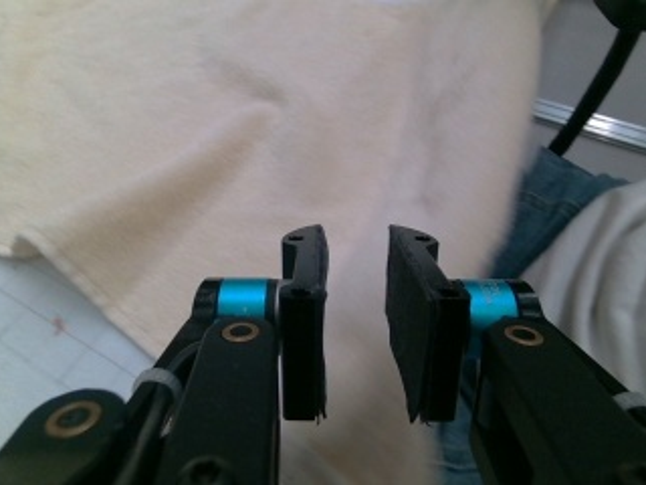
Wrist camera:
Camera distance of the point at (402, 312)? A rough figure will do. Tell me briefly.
Looking through the camera, the point at (402, 312) is about 0.09 m away.

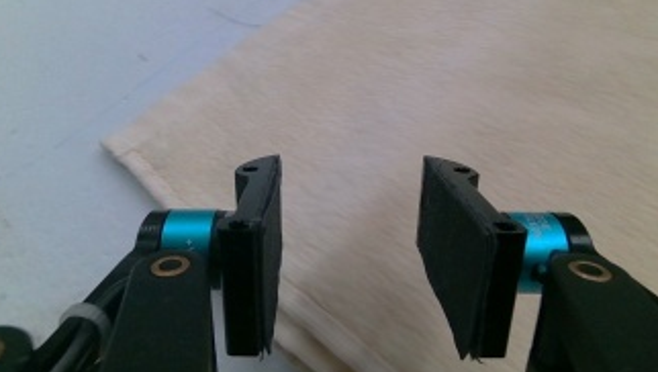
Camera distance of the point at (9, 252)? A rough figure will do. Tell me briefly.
Looking through the camera, the point at (9, 252) is about 0.14 m away.

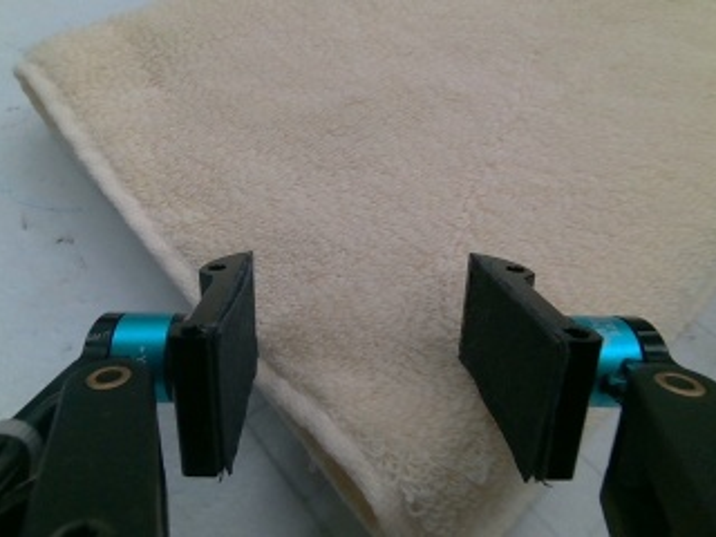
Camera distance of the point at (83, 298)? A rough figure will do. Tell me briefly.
Looking through the camera, the point at (83, 298) is about 0.13 m away.

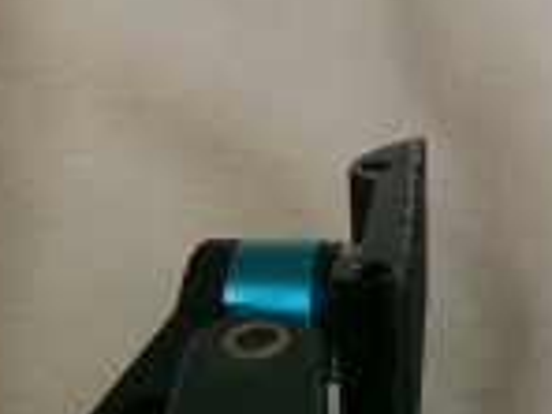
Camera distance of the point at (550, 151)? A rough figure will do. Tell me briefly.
Looking through the camera, the point at (550, 151) is about 0.15 m away.

